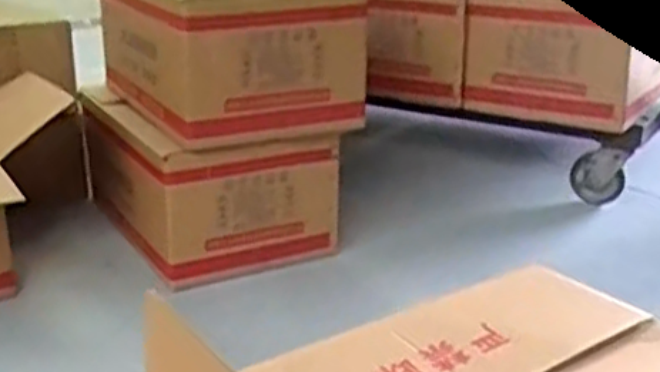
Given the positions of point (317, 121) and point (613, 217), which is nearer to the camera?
point (317, 121)

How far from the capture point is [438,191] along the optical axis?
7.168ft

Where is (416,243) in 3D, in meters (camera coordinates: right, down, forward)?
(0.212, 0.139, 2.212)

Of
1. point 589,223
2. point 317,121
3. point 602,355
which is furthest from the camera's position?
point 589,223

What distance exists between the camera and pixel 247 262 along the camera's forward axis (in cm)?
168.6

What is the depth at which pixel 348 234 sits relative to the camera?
218.1 cm

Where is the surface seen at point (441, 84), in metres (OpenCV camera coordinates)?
(0.263, -0.240, 2.150)

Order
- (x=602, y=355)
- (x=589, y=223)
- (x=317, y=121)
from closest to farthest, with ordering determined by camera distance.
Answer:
(x=602, y=355)
(x=317, y=121)
(x=589, y=223)

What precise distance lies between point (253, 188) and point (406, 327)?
25.73 inches

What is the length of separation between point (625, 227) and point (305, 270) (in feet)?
2.520

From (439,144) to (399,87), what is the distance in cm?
16.9

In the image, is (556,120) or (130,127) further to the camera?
(556,120)

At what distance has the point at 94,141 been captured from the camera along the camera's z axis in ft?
6.015

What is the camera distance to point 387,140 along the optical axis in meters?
2.185

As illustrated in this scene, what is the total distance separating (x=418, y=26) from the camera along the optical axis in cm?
214.8

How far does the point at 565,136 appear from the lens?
2117 mm

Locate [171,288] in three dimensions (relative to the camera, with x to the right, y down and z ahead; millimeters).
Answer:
(-281, 182, 1588)

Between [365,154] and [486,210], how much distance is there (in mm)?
316

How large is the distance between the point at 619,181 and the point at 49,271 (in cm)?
130.3

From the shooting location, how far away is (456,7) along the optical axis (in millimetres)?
2135

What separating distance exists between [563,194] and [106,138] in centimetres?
105.8

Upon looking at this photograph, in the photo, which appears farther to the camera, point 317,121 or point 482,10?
point 482,10

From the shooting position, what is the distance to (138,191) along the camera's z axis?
1.640 metres
